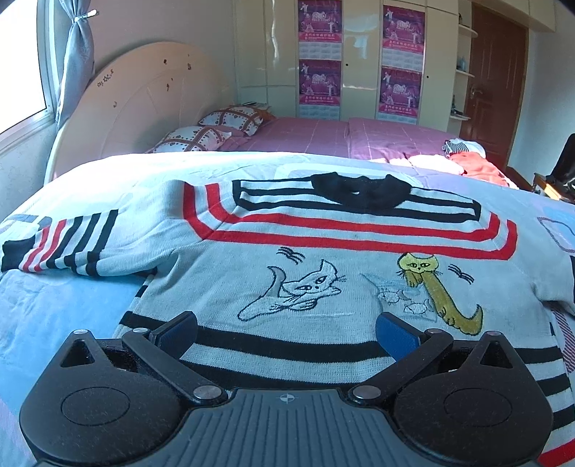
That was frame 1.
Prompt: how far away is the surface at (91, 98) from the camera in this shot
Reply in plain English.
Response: Its depth is about 0.777 m.

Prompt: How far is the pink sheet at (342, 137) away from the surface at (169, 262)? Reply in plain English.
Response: About 1.478 m apart.

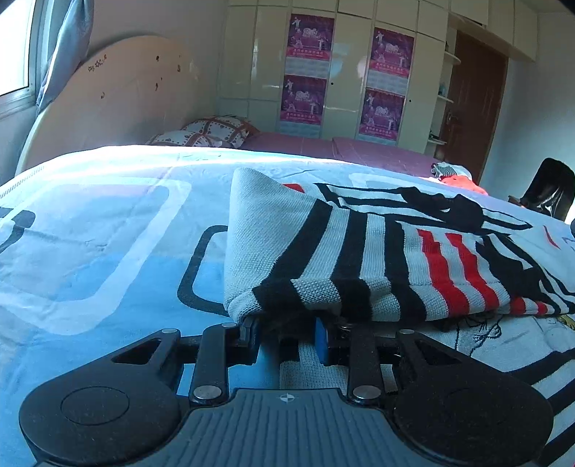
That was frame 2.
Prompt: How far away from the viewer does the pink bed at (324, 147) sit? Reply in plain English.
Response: It's 1.713 m away.

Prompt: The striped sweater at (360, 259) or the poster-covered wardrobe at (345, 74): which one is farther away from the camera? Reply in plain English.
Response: The poster-covered wardrobe.

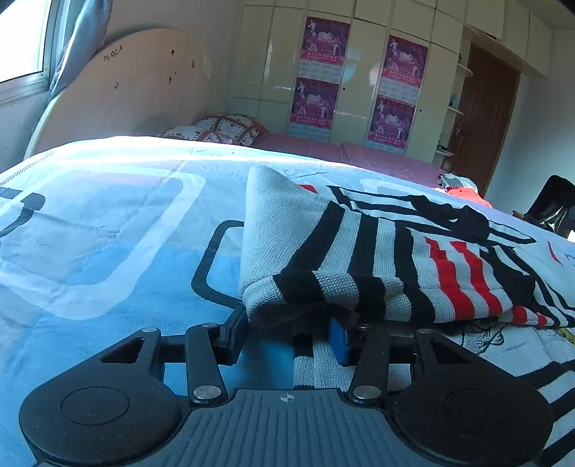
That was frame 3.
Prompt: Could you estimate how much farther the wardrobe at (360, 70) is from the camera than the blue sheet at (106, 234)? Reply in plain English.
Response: By about 1.865 m.

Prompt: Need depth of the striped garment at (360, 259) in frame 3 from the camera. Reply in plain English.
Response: 0.170 m or so.

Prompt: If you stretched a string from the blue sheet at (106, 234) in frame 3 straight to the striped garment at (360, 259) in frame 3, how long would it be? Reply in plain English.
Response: Estimated: 0.193 m.

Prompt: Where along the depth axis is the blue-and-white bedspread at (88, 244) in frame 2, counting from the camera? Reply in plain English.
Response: Depth: 0.180 m.

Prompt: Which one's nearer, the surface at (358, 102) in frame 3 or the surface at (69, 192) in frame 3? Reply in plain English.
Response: The surface at (69, 192) in frame 3 sits closer.

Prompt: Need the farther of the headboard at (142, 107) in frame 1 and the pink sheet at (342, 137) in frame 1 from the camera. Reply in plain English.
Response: The pink sheet, I'd say.

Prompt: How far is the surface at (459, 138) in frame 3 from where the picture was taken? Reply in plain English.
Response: It's roughly 2.638 m from the lens.

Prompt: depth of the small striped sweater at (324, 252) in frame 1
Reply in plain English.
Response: 0.283 m or so.

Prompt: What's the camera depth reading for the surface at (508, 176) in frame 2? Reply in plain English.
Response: About 2.444 m from the camera.

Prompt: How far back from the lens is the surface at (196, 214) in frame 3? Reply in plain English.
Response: Around 0.236 m.

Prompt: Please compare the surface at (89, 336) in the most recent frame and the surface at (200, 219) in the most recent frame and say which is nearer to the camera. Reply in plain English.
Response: The surface at (89, 336) in the most recent frame is closest.

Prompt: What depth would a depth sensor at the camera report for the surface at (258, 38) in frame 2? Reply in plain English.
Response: 1.922 m.

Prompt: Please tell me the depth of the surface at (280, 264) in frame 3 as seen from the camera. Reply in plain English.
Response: Around 0.144 m.

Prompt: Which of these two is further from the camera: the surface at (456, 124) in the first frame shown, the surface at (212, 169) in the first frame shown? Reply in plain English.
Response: It would be the surface at (456, 124) in the first frame shown.

